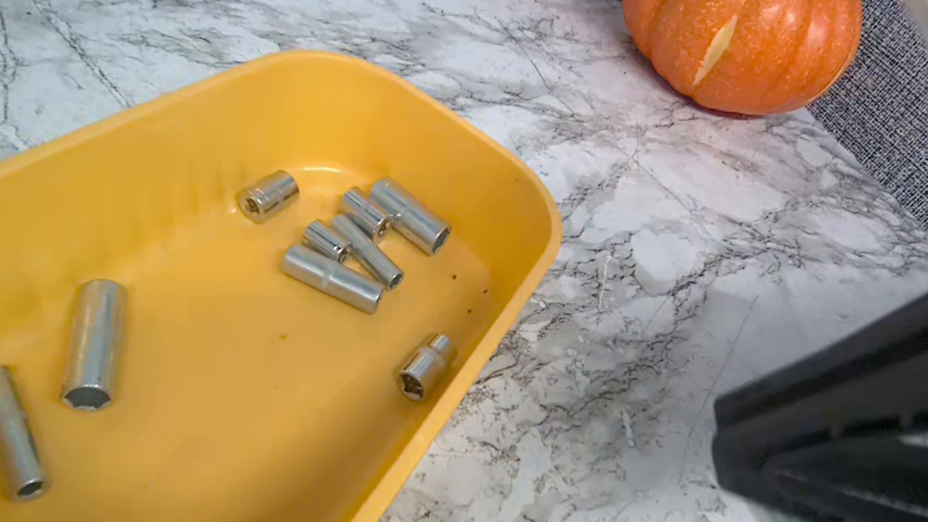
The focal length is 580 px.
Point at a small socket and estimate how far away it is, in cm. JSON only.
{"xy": [420, 377], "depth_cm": 24.8}
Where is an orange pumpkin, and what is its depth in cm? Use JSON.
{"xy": [742, 14], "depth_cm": 46.4}
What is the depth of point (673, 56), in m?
0.506
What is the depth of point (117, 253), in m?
0.235
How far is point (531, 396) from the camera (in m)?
0.280
